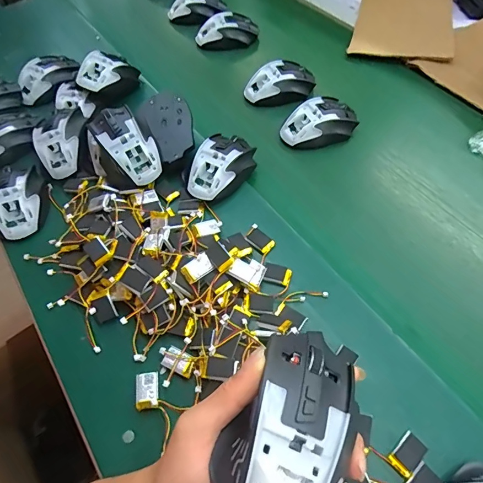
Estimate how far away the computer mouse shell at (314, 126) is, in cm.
54.5
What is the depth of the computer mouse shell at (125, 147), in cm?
47.6
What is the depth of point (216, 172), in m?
0.474
